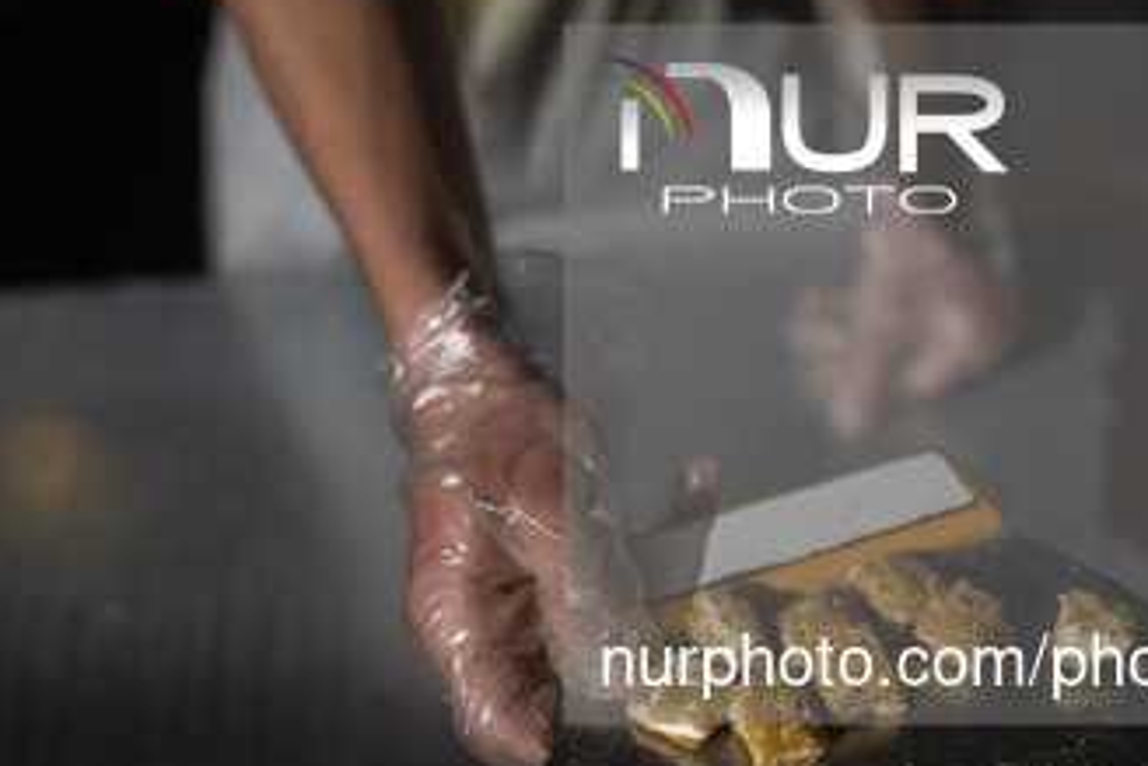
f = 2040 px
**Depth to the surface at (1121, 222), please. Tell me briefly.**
About 38.9 in from the camera.

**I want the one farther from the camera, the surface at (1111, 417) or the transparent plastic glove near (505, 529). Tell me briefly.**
The surface at (1111, 417) sits farther back.

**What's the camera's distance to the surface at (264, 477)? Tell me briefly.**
Roughly 34.5 in.

